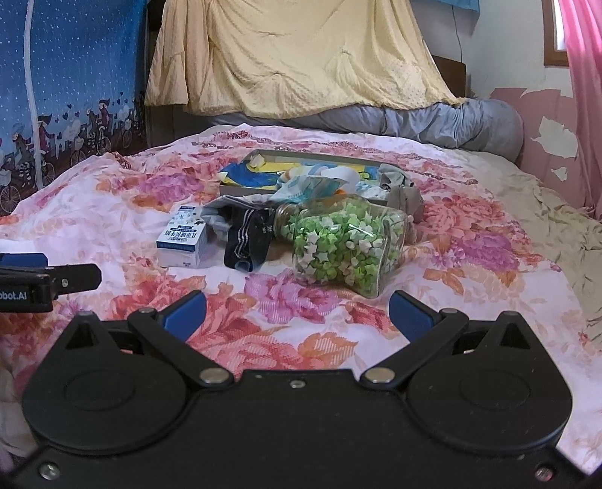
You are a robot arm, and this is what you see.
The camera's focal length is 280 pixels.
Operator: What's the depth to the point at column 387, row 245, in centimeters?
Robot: 29.7 cm
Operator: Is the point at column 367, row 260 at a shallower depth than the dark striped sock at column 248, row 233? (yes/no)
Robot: Yes
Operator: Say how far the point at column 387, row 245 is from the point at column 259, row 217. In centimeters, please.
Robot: 15.6 cm
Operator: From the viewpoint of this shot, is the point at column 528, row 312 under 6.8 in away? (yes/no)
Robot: No
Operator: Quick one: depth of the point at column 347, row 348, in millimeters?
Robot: 234 mm
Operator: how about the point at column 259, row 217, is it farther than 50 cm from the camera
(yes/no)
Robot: No
